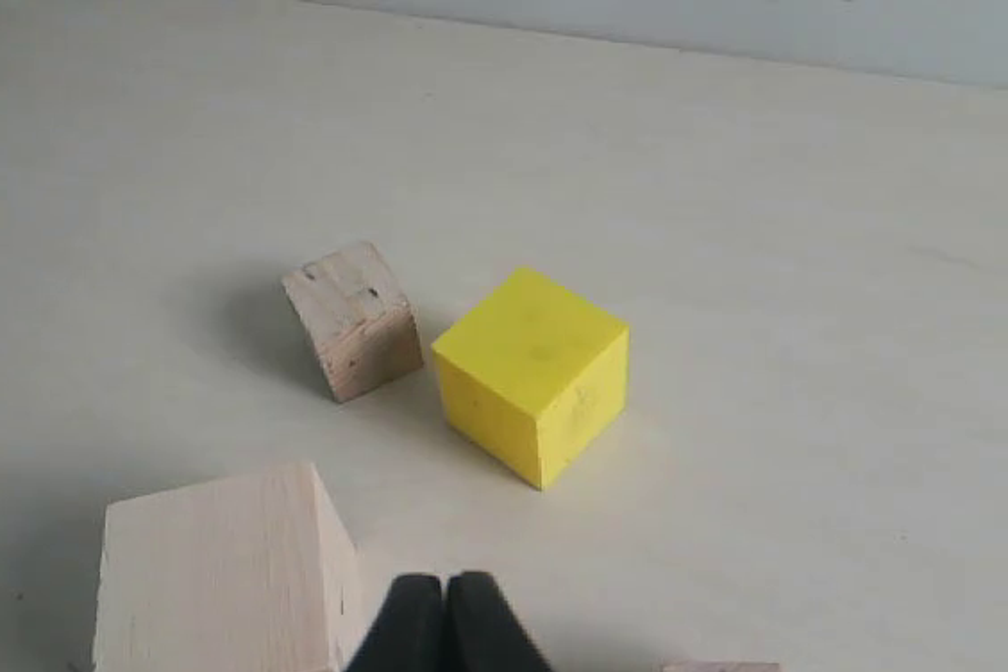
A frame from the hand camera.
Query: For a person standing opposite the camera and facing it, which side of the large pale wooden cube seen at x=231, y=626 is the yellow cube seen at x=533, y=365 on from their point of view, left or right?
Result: left
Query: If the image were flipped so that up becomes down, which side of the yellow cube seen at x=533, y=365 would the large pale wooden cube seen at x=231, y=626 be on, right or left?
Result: left
